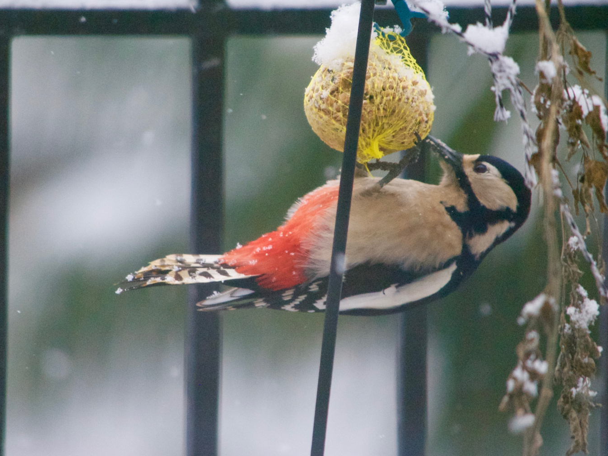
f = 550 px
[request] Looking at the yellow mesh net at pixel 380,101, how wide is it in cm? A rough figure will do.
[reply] 6 centimetres
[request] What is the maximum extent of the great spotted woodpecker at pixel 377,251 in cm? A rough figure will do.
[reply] 22 centimetres
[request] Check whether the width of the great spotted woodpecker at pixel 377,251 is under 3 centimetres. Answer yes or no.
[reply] no
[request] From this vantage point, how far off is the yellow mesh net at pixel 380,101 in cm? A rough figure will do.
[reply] 26 centimetres
